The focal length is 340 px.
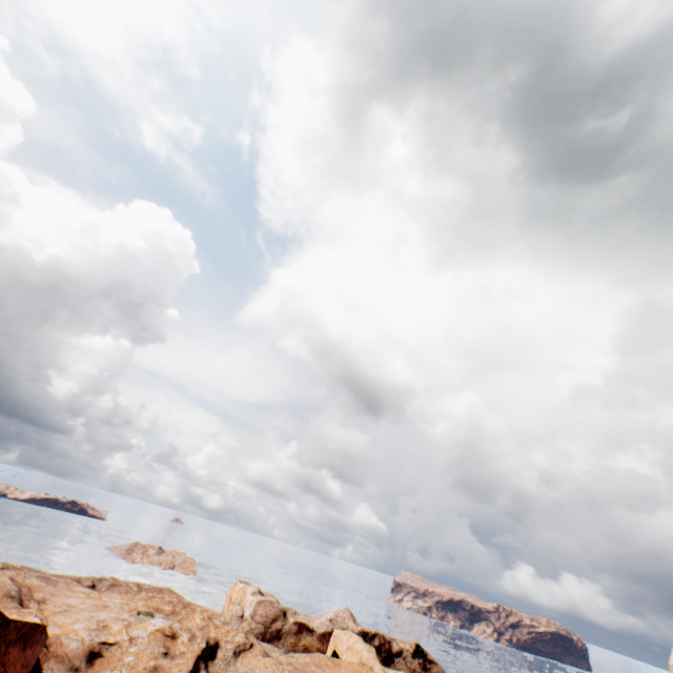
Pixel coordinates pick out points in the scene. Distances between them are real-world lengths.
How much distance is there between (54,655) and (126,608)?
49.8 feet

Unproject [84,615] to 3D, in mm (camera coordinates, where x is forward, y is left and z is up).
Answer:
(31281, 23412, -25954)

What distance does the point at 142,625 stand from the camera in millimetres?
32062

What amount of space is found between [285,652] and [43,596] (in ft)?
111

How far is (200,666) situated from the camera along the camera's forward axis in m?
29.7

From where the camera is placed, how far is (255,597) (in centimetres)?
5741

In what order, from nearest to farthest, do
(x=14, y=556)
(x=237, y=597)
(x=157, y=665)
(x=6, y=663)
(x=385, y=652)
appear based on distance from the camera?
1. (x=6, y=663)
2. (x=157, y=665)
3. (x=385, y=652)
4. (x=237, y=597)
5. (x=14, y=556)

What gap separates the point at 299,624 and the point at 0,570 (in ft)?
143

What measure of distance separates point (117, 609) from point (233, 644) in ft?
42.8

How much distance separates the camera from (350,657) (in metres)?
50.6

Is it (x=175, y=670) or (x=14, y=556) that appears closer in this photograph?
(x=175, y=670)

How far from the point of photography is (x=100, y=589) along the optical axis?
4653 cm

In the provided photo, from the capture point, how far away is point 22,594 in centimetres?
2844

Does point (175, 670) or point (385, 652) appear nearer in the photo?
point (175, 670)

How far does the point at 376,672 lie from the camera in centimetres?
4425

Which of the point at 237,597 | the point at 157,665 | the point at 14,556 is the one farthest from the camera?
the point at 14,556

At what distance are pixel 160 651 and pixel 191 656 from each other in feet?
8.99

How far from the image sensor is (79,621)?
29.1 meters

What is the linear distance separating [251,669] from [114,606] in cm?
1680

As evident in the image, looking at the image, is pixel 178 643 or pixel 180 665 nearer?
pixel 180 665

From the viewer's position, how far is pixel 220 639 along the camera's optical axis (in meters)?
35.1

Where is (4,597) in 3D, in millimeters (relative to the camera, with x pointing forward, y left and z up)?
(24859, 24510, -19305)

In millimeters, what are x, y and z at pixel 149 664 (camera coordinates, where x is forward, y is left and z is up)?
(26812, 14873, -26100)
